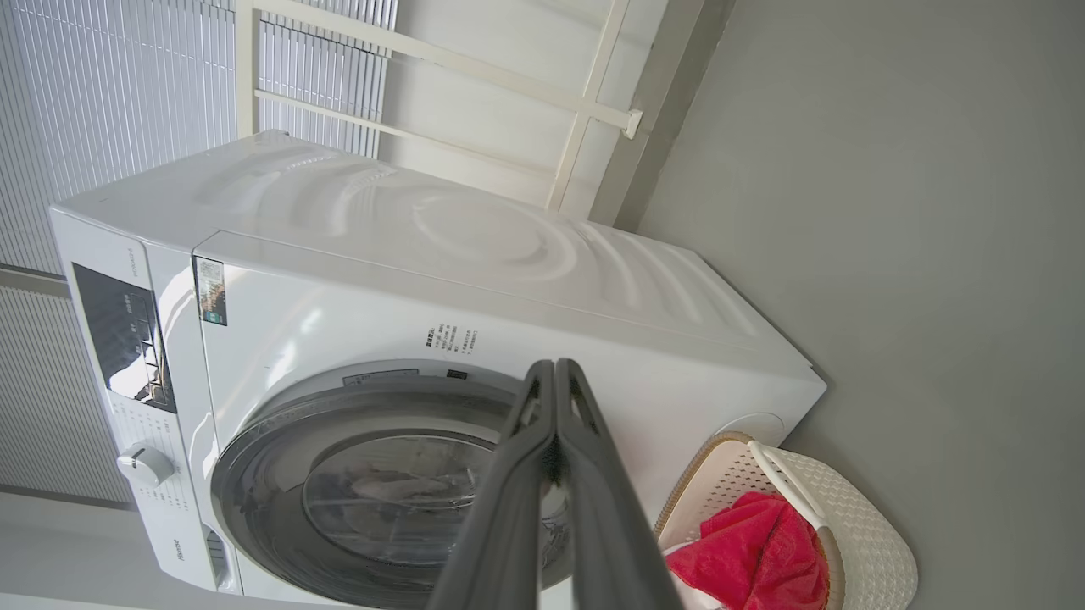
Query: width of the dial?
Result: approximately 5.1 cm
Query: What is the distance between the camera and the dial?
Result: approximately 46.6 cm
